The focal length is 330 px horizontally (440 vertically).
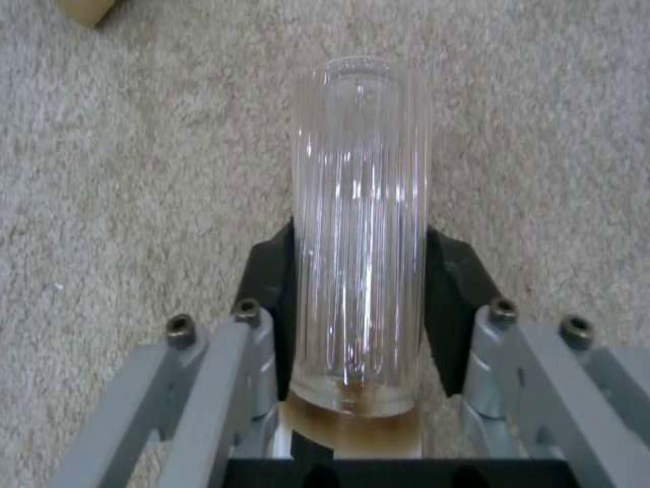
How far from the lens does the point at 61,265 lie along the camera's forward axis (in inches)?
6.59

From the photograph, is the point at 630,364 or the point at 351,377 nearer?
the point at 630,364

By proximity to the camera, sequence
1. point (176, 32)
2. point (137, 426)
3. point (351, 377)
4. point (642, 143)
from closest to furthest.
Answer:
point (137, 426) < point (351, 377) < point (642, 143) < point (176, 32)

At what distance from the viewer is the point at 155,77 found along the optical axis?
171 mm

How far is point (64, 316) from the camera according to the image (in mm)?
163

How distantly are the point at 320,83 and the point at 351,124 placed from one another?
0.053 ft

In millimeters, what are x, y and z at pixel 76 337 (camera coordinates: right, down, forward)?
(-122, 35, 161)

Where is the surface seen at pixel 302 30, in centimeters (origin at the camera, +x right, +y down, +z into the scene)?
(-1.1, -7.8, 15.9)

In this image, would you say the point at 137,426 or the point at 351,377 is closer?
the point at 137,426

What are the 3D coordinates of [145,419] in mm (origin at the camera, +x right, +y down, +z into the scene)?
(-34, 25, 63)

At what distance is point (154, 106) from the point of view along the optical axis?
0.554 feet

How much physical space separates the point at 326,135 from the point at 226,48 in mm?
84

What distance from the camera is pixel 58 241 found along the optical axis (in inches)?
6.66

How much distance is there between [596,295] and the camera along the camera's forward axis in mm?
125

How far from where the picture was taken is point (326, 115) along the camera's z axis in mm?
116

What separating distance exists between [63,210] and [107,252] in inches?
1.31

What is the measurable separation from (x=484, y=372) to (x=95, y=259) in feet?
0.579

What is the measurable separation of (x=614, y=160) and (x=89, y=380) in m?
0.241

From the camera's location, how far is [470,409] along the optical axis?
8.7 cm

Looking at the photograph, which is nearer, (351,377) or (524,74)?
(351,377)

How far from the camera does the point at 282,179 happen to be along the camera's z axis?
152 mm

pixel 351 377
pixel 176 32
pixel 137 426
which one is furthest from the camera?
pixel 176 32
